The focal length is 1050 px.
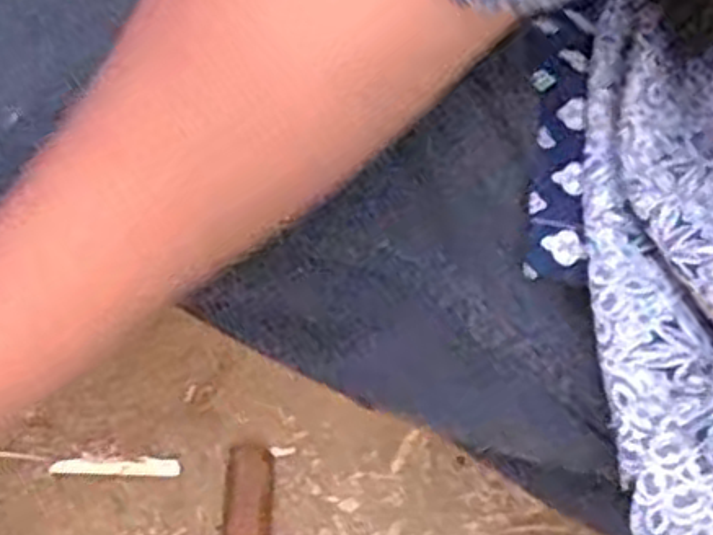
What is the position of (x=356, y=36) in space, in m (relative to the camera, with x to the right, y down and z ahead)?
(0.000, -0.074, 0.336)

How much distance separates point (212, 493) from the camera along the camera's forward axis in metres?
0.605

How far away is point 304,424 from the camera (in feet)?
2.099

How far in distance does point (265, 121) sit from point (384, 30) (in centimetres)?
4.8

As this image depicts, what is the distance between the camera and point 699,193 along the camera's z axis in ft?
1.078

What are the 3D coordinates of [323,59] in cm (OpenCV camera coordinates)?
(-1.1, -6.6, 33.5)

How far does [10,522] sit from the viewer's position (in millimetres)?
582

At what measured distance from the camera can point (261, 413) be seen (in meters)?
0.639

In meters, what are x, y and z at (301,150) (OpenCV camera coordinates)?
(-0.019, -0.039, 0.348)

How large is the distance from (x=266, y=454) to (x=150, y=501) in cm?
7.3

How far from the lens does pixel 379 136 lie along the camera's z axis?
0.359m

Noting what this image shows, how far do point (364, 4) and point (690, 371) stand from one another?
14.5 centimetres

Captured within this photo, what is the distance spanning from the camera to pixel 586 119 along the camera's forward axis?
1.207ft

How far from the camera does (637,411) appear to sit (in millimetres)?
322

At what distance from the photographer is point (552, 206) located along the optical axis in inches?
14.35
